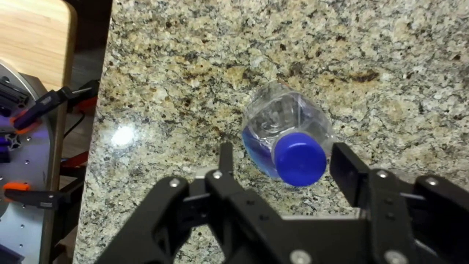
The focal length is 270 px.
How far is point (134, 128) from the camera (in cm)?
34.4
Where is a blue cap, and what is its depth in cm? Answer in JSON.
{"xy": [300, 159], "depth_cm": 15.5}
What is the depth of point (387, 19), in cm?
29.8
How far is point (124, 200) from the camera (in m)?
0.372
